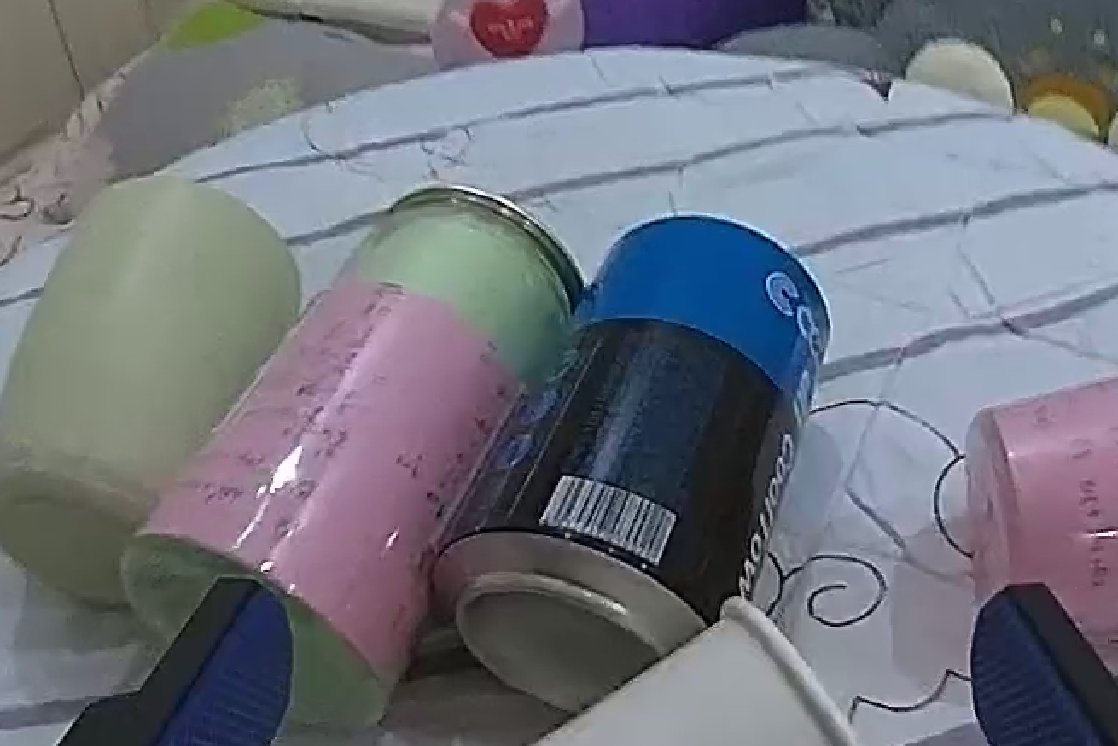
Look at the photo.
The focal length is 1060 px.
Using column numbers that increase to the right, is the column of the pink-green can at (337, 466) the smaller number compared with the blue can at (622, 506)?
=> yes
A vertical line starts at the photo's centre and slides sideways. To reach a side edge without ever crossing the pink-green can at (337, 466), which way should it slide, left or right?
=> right
